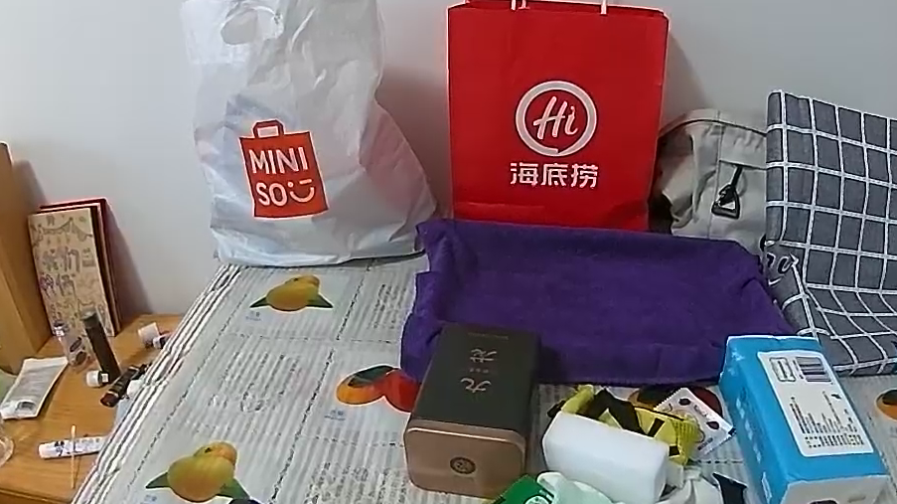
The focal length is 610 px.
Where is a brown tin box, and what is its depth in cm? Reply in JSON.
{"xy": [474, 421], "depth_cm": 39.8}
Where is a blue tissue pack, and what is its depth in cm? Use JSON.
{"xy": [802, 431], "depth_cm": 40.8}
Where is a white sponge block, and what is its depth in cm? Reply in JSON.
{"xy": [606, 471], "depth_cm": 39.1}
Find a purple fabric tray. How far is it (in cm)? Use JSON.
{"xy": [591, 301], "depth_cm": 62.2}
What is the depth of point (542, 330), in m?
0.578
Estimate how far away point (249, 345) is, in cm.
54.1
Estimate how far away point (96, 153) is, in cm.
70.8
